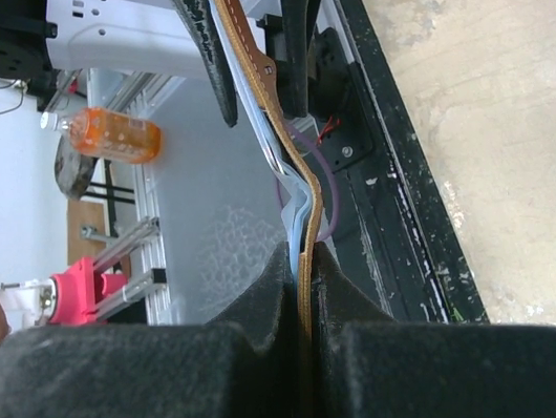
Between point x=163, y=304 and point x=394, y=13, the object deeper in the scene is point x=163, y=304.
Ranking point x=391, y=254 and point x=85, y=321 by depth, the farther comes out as point x=85, y=321.
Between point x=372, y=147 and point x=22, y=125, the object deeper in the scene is point x=22, y=125.
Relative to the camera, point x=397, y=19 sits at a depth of 50 cm.
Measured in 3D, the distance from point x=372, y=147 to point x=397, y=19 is 16 cm.
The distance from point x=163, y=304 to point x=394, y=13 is 63 cm.
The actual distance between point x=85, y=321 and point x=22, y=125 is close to 223 cm.
